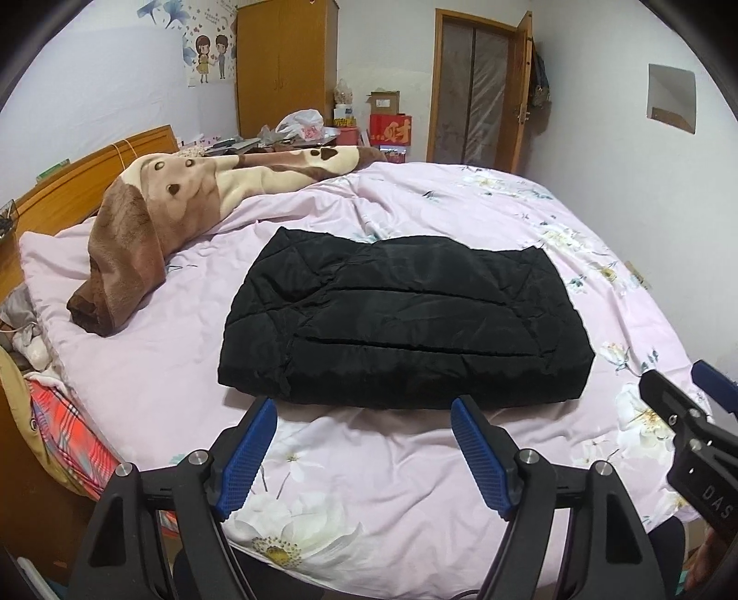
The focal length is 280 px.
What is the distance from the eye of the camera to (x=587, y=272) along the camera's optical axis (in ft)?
1.785

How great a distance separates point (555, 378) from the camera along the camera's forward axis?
0.292 m

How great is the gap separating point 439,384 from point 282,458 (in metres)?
0.193

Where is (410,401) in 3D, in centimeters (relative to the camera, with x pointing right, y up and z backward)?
(5.0, -9.0, -31.2)

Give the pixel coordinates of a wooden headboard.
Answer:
(92, 171)

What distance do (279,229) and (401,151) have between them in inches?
99.72

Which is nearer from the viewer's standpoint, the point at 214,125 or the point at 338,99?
the point at 214,125

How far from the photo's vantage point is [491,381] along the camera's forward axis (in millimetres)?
293

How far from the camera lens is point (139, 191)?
0.466 metres

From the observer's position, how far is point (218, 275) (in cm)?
57.5

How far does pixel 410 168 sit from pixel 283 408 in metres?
1.166

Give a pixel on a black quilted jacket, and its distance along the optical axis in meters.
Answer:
[397, 323], 0.323 meters

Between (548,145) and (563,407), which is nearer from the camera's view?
(563,407)

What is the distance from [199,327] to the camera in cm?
45.6

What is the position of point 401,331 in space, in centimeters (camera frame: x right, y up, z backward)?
(4.0, -1.0, -31.6)

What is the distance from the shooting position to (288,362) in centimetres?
31.5

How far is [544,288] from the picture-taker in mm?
359

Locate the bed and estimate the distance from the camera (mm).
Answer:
[369,485], 274 mm

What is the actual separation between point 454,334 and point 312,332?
16.4 centimetres

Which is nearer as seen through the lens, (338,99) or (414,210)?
(414,210)
